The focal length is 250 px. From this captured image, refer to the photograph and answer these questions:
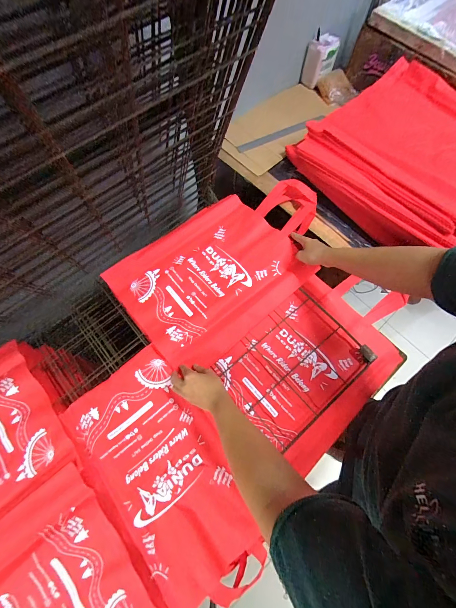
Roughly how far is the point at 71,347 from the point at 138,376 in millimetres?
302

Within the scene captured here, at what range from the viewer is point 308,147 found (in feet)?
2.258

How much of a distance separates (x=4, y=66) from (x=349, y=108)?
82.5cm

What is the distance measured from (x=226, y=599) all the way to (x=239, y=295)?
0.614 m

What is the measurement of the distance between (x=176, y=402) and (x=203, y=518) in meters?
0.222

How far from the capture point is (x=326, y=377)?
606 mm

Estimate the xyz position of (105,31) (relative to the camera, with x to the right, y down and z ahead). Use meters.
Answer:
(-0.174, -0.389, 0.362)

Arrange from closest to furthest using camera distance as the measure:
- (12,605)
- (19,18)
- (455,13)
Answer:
1. (19,18)
2. (12,605)
3. (455,13)

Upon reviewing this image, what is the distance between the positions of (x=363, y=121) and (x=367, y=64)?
26.9cm

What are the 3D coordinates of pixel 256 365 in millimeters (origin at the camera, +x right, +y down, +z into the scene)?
(71, 151, 625)

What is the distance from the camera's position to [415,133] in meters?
0.699

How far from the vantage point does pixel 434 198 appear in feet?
1.998

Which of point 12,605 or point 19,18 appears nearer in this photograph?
point 19,18

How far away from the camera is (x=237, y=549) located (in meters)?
0.487

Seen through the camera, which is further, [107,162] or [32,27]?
[107,162]

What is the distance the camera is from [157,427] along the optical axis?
55.8 cm

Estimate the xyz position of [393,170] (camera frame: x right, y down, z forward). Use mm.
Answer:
(421, -339, 644)

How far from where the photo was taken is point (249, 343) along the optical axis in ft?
2.091

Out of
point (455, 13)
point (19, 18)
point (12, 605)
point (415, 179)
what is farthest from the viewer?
point (455, 13)

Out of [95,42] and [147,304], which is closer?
[95,42]

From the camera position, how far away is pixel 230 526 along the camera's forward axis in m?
0.496

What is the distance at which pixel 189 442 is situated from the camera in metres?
0.544

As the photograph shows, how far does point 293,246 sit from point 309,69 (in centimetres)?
69.0
